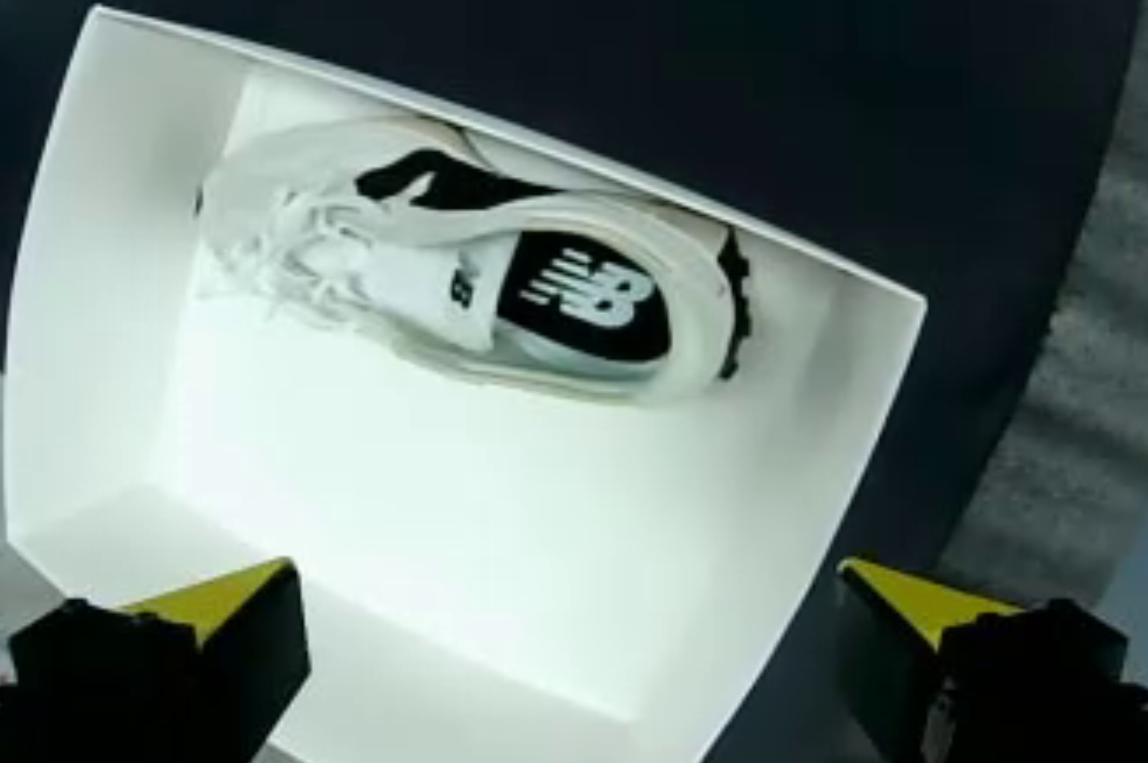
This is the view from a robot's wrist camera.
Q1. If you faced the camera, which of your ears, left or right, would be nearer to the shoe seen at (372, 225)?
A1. Right.

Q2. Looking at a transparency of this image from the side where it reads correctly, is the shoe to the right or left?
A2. Left.

